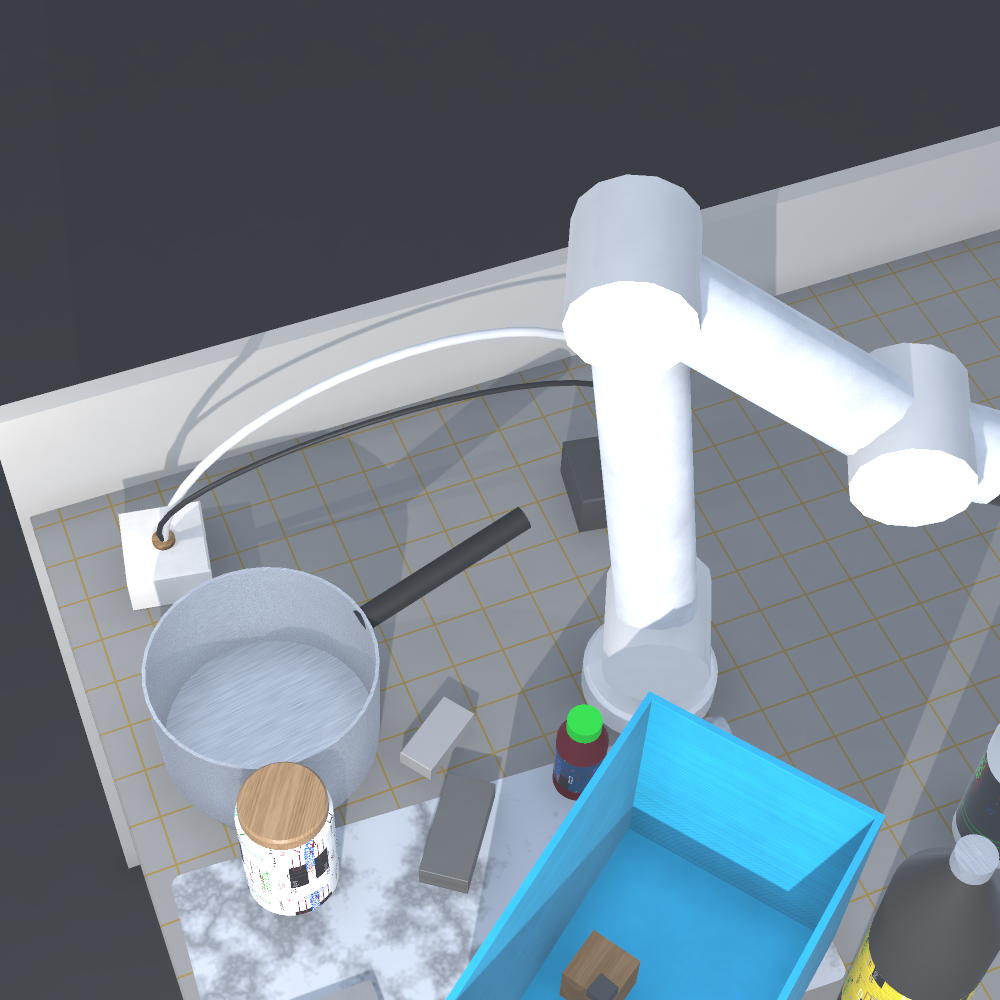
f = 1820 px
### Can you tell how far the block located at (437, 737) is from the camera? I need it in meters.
Approximately 1.60 m.

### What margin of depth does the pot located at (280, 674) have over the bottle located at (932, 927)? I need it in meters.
Approximately 0.40 m.

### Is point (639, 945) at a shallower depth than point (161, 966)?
Yes.

